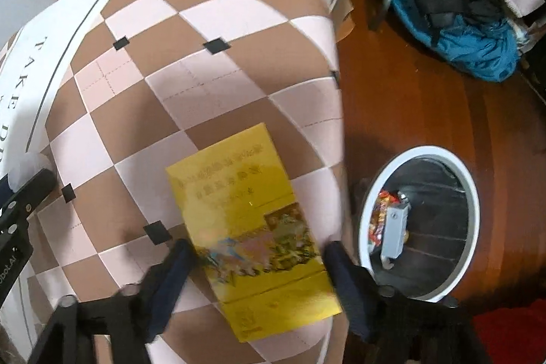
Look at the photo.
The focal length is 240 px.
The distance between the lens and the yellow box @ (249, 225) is 10.7 cm.
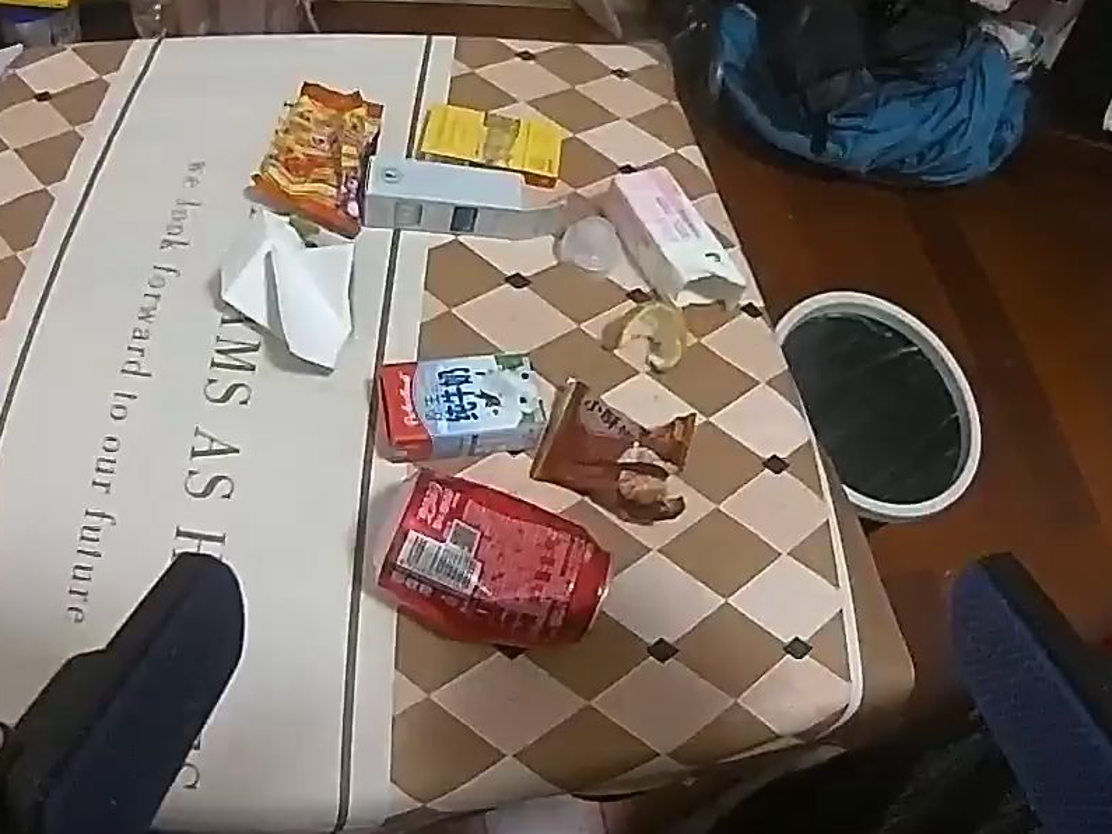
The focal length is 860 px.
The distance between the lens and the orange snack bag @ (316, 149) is 55.0 cm.
